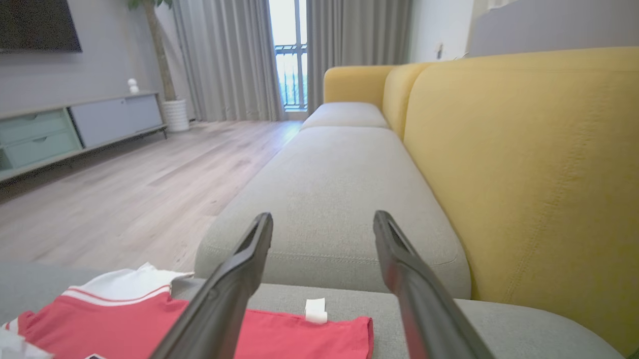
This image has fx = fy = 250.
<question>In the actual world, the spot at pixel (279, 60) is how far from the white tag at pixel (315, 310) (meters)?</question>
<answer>3.63</answer>
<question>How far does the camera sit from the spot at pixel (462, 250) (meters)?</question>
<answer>0.48</answer>
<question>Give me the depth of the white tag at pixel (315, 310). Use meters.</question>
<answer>0.30</answer>
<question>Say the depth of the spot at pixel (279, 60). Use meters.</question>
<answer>3.44</answer>
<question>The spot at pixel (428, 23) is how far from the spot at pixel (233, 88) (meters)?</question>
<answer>2.47</answer>
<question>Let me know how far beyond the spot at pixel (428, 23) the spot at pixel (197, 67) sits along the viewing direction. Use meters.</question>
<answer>1.27</answer>
